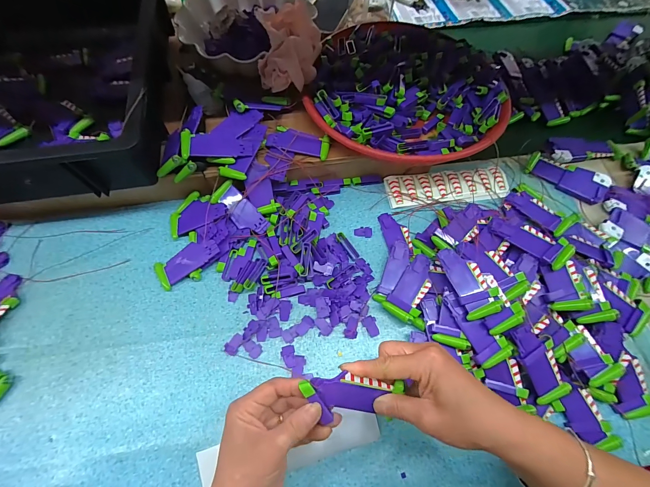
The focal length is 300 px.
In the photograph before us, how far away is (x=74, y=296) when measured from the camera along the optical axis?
392 mm

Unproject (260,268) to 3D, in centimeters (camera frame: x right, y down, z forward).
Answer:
(-8.8, 3.5, 40.2)

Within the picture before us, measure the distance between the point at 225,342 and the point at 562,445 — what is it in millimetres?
345

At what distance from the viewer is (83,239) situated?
0.427 metres

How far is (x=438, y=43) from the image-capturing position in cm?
48.9

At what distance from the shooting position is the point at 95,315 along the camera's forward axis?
38.3 cm

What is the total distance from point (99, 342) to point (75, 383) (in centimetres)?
4.9

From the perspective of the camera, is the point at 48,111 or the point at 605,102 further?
the point at 605,102

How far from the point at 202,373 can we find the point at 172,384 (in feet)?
0.119

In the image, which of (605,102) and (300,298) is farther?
(605,102)

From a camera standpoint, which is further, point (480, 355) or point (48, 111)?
point (48, 111)

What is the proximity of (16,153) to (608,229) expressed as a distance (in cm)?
74.4

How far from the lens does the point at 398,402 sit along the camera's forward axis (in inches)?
10.27

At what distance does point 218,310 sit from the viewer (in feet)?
1.285

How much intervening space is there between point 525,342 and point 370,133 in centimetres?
31.9

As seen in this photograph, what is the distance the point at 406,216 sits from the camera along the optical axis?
453 millimetres

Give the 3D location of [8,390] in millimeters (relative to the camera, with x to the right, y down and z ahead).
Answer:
(-370, 172, 346)

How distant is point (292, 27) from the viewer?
44.1 cm

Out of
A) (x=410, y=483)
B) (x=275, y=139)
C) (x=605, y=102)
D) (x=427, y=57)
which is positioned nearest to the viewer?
(x=410, y=483)

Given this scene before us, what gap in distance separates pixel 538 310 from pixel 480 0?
2.685 ft

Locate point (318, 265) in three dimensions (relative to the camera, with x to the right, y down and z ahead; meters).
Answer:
(-0.009, 0.030, 0.402)

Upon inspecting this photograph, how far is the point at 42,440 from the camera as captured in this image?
32.5 centimetres

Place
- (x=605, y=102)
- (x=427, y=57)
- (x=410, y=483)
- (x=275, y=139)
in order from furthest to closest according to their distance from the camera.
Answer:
(x=605, y=102)
(x=427, y=57)
(x=275, y=139)
(x=410, y=483)
